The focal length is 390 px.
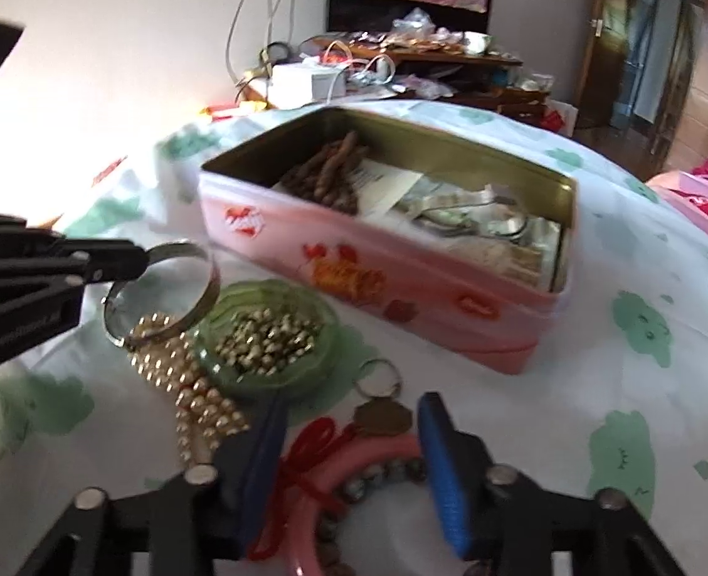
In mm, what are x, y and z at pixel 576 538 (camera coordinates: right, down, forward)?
(48, 53, 59)

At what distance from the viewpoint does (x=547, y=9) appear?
1.761m

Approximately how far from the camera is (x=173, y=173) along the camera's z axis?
0.264m

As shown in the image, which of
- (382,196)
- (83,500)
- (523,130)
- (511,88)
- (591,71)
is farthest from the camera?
(591,71)

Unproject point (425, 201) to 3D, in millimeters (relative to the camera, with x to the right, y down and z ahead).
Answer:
(47, -57, 245)

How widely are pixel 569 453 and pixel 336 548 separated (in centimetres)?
10.1

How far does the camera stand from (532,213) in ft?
0.862

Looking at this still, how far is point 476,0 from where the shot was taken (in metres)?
1.400

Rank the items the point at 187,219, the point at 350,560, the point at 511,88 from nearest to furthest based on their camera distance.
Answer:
the point at 350,560 → the point at 187,219 → the point at 511,88

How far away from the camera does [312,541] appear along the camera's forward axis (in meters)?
0.098

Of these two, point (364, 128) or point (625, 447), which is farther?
point (364, 128)

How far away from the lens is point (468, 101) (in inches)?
57.28

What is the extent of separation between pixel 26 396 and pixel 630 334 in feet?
1.027

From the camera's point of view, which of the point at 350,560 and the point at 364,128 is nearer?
the point at 350,560

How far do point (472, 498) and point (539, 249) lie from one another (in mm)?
201

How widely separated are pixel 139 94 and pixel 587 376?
1.549 metres

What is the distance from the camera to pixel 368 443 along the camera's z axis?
0.405 ft

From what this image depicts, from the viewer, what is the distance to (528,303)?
0.139 meters

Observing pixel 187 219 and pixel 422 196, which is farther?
pixel 422 196

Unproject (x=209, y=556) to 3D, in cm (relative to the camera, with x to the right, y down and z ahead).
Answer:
(-2.7, 4.9, 5.5)

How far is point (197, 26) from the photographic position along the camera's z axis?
1.087m

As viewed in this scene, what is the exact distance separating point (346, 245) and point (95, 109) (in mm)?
1467

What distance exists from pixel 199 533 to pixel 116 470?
0.269ft
